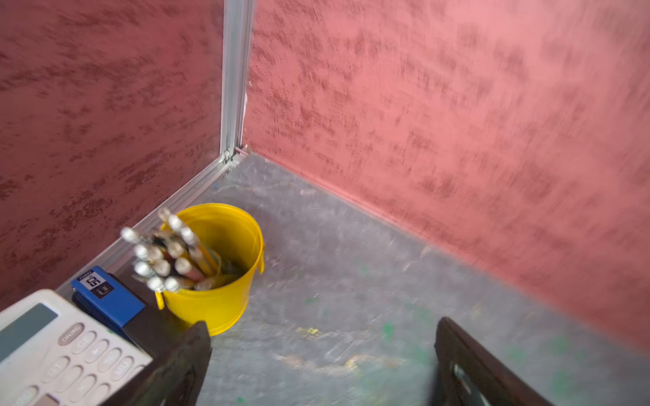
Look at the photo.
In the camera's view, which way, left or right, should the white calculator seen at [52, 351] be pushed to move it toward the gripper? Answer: Right.
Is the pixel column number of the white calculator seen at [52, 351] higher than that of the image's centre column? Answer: No.
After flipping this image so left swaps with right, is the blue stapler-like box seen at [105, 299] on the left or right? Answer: Right.
